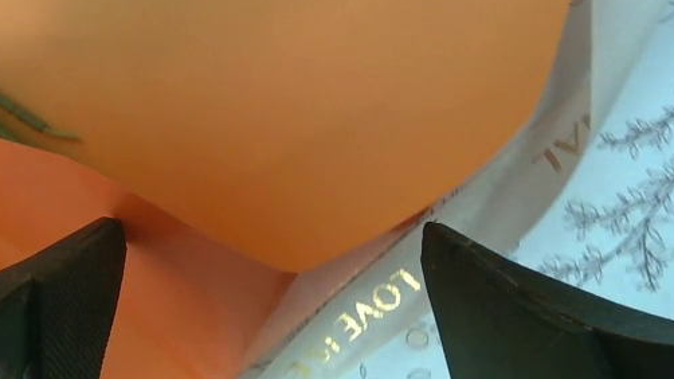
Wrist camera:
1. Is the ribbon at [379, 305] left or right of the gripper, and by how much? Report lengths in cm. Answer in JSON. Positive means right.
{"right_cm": 3.8}
